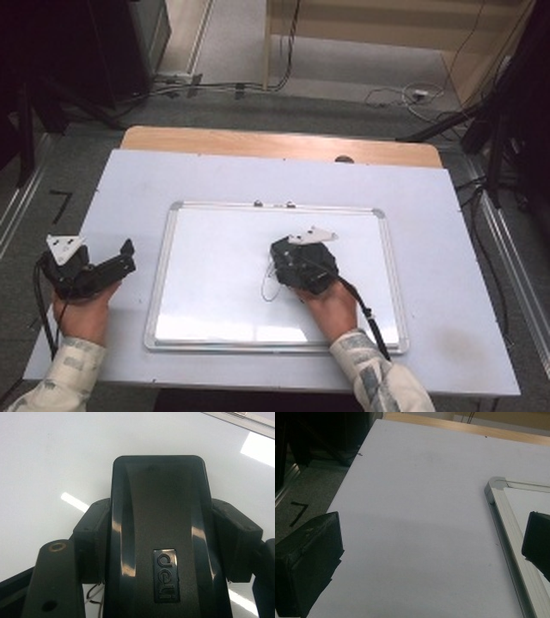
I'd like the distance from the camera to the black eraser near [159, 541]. 0.073 meters
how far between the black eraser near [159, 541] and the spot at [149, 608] 0.024 meters
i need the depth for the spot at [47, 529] 0.117 meters
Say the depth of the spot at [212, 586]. 0.066 meters
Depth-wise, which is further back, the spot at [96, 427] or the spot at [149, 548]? The spot at [96, 427]
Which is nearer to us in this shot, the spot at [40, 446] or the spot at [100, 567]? The spot at [100, 567]
